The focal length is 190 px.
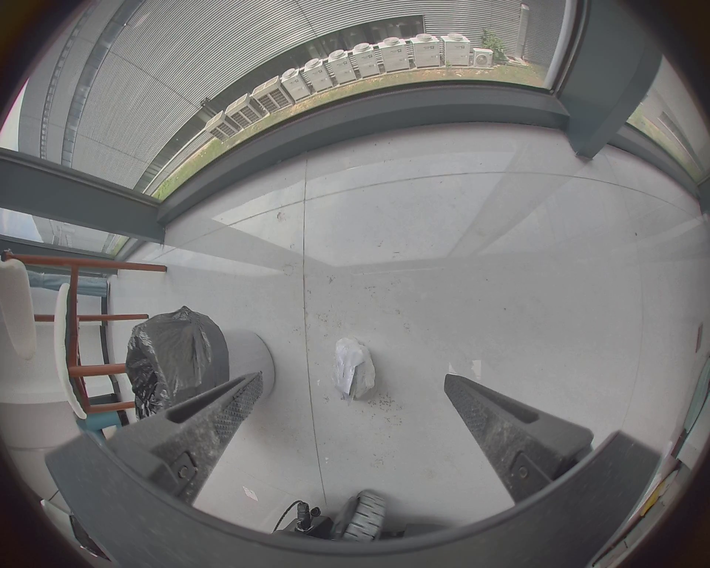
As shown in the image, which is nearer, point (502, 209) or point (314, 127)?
point (502, 209)

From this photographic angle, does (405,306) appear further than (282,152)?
No

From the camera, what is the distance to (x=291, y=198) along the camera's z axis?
1.360ft

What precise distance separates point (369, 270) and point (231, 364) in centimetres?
30.0

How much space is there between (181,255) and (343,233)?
25.89 inches

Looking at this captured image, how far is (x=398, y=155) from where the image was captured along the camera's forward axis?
34.5cm

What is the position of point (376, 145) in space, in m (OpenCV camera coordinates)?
(0.048, -0.303, 0.361)

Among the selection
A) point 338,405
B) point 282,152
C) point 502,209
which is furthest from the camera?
point 282,152

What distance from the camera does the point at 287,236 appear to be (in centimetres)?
40.8

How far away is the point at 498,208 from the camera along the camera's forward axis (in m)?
0.28

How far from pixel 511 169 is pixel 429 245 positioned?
24.1 cm

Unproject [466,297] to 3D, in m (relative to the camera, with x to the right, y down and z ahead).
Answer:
(0.187, 0.021, 0.294)

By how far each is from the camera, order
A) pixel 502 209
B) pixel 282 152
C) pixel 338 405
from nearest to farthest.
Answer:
pixel 502 209
pixel 338 405
pixel 282 152

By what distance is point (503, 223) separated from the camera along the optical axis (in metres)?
0.28

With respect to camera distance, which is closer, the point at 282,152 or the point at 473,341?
the point at 473,341

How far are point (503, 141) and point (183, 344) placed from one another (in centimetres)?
68.4

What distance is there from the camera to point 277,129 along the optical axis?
38.6 cm

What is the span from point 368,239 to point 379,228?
0.097ft

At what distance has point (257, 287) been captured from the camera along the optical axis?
425 mm

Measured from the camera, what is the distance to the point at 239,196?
0.48 m

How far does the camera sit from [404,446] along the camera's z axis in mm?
299

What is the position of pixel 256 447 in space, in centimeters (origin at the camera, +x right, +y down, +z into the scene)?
(-27.6, 46.0, 40.5)

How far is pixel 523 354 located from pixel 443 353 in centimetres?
14.8
